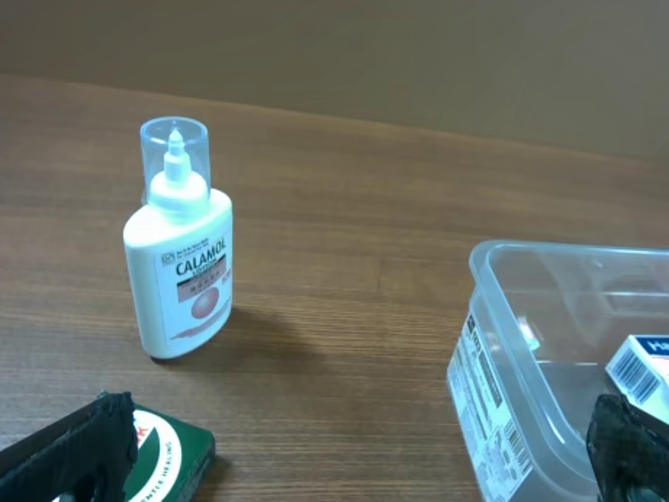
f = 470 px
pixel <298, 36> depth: 54 centimeters
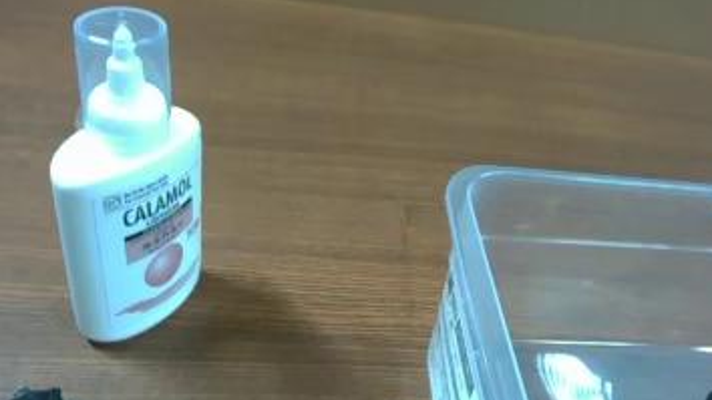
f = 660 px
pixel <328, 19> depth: 57 centimeters
